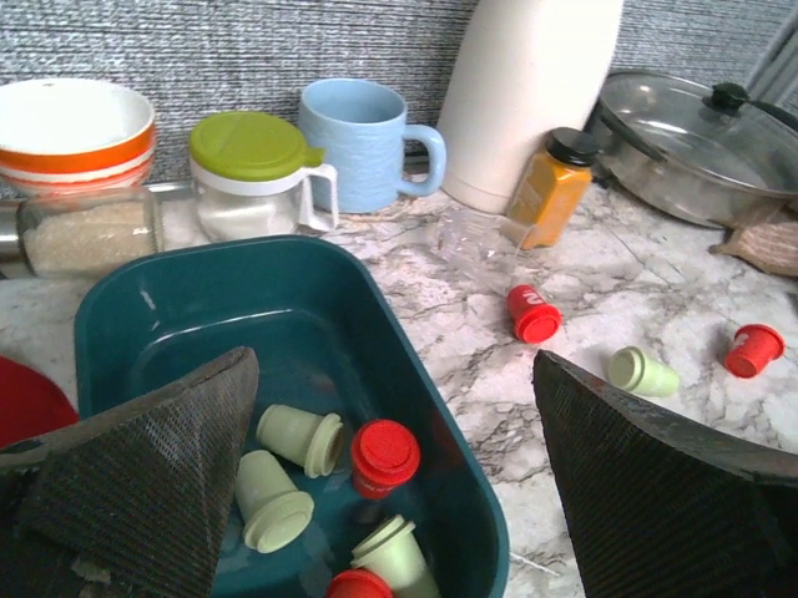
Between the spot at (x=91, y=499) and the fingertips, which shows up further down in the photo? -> In the photo, the spot at (x=91, y=499) appears further down.
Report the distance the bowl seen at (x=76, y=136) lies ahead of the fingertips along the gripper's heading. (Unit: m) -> About 0.262 meters, forward only.
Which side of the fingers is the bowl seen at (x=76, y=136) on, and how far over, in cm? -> About 24.8 centimeters left, I think.
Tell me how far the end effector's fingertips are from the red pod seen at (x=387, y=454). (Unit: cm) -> It's 12.0 centimeters.
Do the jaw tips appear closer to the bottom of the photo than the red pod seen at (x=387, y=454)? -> No.
